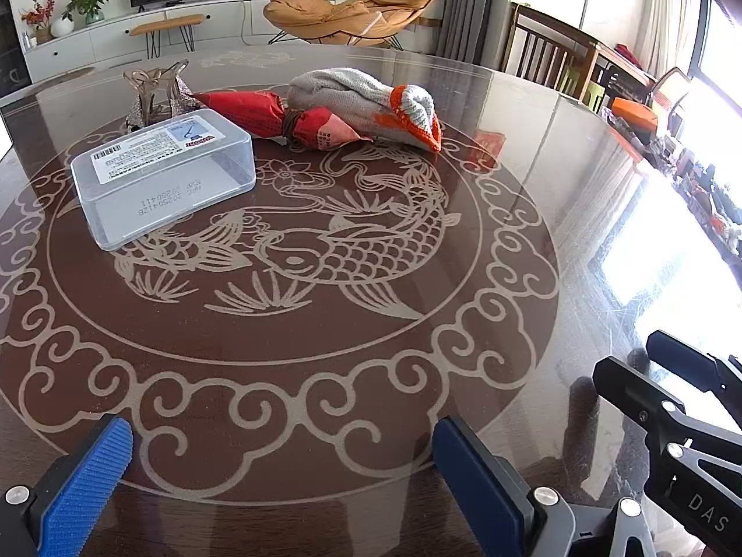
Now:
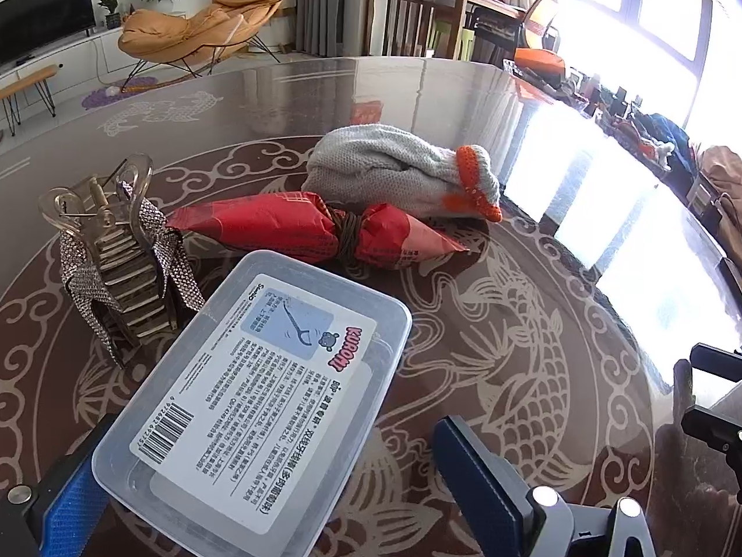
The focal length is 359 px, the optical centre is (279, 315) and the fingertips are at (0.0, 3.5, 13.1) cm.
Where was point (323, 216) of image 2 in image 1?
[275, 106]
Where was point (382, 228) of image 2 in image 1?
[308, 116]
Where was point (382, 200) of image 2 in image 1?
[324, 106]
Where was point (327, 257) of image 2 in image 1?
[274, 133]
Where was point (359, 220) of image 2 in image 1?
[299, 113]
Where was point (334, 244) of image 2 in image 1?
[278, 123]
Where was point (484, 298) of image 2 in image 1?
[385, 183]
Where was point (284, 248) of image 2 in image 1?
[245, 119]
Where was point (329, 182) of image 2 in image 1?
[297, 96]
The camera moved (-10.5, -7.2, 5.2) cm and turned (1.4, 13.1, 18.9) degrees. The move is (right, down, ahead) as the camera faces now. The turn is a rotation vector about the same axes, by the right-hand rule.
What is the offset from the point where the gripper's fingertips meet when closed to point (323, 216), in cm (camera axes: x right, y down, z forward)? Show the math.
Same point in image 1: (275, 106)
Lens distortion: too large to triangulate
Estimated depth ≈ 13.7 cm
Right of the camera ≈ 1.8 cm
Down from the camera ≈ -3.9 cm
From the fingertips = (right, down, depth) − fingertips = (1.8, -3.9, 13.7) − (0.0, 3.5, 13.1) = (1.8, -7.4, 0.6) cm
Would the fingertips close on that exact spot? no
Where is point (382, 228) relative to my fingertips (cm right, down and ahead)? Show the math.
Same point in image 1: (308, 116)
Lens distortion: large, but it has little effect on this depth
Without the rotation = (308, 116) rotated by (-1.4, -13.1, -18.9) degrees = (161, 137)
Disparity in x = 161 − 382 = -221 px
Pixels from centre = 161 − 279 = -118 px
Depth = (focal length × move right − pixels from centre × move ahead) / disparity = (359 × (-10.5) − (-118) × 5.2) / (-221) = (-3769.5 − (-613.6)) / (-221) = -3155.9 / (-221) = 14.3 cm
Right of the camera ≈ 4.3 cm
Down from the camera ≈ -3.6 cm
From the fingertips = (right, down, depth) − fingertips = (4.3, -3.6, 14.3) − (0.0, 3.5, 13.1) = (4.3, -7.1, 1.2) cm
Would the fingertips close on that exact spot? no
